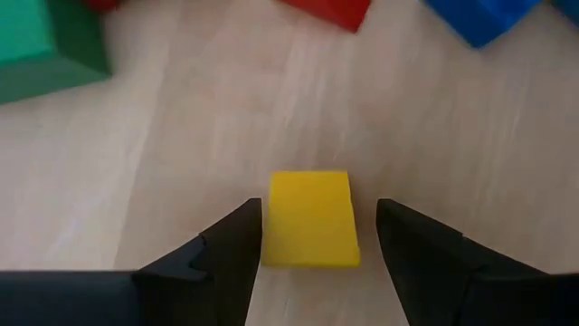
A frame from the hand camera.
[request] From the wrist camera, does the green block show up left or right of the gripper?
[reply] Left
[request] what depth is the green block at
A rough figure will do. Write numbers in words.
[reply] Nine centimetres
[request] I'd like to know the vertical offset, gripper frame, from my fingers' line to the green block. A rough figure will do. Write numbers in words.
[reply] Up by six centimetres
